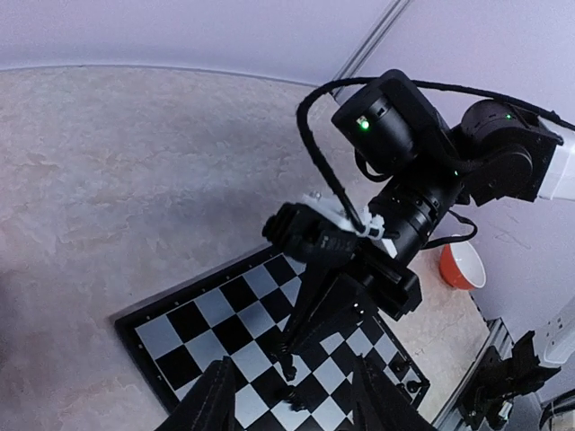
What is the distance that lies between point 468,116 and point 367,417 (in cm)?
23.4

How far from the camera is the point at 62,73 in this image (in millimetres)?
374

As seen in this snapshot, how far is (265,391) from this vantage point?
0.267m

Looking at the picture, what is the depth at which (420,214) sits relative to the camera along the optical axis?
0.235 m

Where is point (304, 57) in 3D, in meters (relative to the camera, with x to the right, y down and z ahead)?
(0.037, -0.382, 0.698)

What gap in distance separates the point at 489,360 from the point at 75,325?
0.644m

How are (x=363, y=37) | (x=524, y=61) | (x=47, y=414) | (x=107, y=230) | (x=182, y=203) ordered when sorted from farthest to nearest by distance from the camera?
1. (x=363, y=37)
2. (x=524, y=61)
3. (x=182, y=203)
4. (x=107, y=230)
5. (x=47, y=414)

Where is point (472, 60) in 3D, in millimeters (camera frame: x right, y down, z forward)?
(403, -341, 559)

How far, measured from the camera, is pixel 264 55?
64.1 cm

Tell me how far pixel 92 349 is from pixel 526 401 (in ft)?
2.588

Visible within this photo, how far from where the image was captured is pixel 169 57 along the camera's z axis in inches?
20.88

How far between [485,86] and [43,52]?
0.850 m

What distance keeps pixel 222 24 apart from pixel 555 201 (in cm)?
74.5

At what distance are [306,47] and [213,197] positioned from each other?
0.484 meters

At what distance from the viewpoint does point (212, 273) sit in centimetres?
33.5

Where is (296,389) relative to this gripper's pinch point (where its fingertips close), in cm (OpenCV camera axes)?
(0.7, 11.7, 18.3)

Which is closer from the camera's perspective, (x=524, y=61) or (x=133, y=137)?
(x=133, y=137)

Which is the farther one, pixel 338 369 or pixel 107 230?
pixel 338 369

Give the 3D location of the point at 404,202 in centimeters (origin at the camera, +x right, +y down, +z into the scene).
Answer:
(9.1, -1.1, 23.7)

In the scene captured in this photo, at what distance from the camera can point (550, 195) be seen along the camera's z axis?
0.627 ft

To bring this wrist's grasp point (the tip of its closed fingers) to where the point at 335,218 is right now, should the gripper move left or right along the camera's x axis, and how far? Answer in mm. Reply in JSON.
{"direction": "right", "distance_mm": 24}

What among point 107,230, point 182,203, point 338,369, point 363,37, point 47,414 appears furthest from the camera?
point 363,37

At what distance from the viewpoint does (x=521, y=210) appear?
54.1 centimetres

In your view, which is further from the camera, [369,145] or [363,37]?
[363,37]

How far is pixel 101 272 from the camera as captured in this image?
269 millimetres

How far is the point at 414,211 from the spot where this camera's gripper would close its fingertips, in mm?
179

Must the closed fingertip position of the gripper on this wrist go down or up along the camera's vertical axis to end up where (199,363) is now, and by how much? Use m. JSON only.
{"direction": "down", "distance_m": 0.080}
